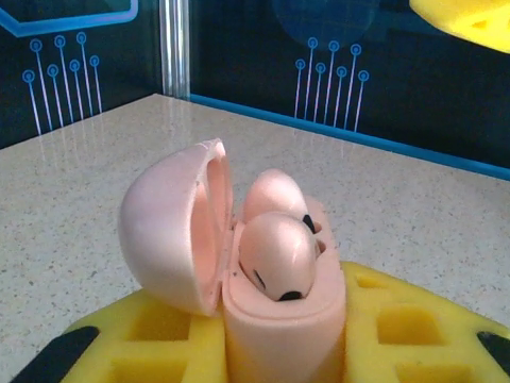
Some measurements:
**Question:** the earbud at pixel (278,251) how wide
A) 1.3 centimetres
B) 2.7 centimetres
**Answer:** A)

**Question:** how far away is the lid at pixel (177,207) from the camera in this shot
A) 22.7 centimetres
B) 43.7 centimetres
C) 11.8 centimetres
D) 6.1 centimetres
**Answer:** D)

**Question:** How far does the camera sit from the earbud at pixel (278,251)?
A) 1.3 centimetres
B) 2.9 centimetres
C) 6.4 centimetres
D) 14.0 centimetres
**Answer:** C)

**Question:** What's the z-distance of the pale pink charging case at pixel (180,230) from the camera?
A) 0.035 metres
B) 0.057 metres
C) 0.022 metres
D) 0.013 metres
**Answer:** B)

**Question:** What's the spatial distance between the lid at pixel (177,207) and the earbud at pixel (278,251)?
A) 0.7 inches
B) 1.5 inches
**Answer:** A)

